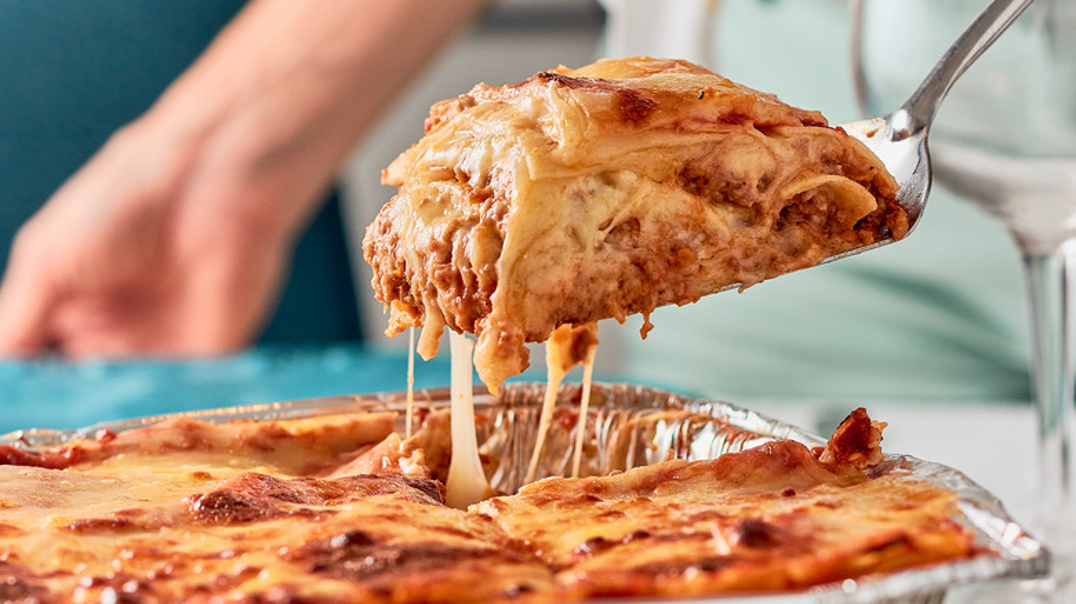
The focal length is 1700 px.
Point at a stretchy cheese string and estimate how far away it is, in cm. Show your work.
Location: (464, 430)
Opposite edges: (460, 334), (465, 508)
Apparent size = sqrt((465 - 460)**2 + (508 - 334)**2) = 174 px
Actual size ~ 3.6 cm
Distance = focal length * actual size / apparent size = 1700 * 3.6 / 174 = 35.2 cm
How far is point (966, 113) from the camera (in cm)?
36.2
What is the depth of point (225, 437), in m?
0.356
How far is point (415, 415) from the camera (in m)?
0.376
